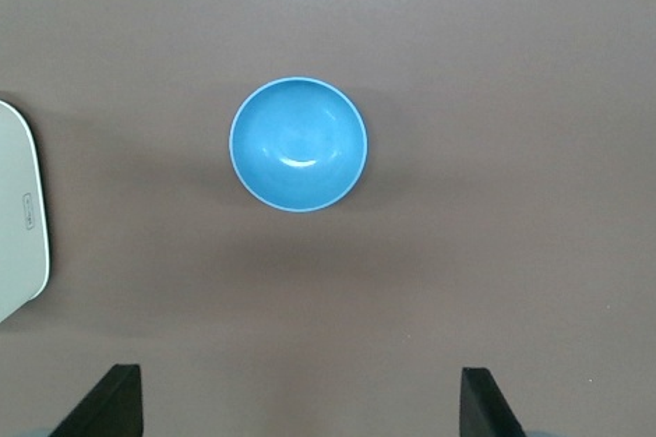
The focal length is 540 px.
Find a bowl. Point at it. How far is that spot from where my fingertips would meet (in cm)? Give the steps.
Where the fingertips would meet: at (304, 379), depth ≈ 16.4 cm
Bowl: at (297, 141), depth ≈ 57.3 cm
Ahead = object depth - fingertip depth = 57.3 - 16.4 = 40.9 cm
Right of the fingertips ≈ -3.2 cm
Down from the fingertips ≈ -9.7 cm
Straight-line distance = √(ahead² + right² + down²) = √(40.9² + (-3.2)² + (-9.7)²) = 42.2 cm
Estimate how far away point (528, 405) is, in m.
0.66
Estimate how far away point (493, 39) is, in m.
0.56
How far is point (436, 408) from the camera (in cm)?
66.5
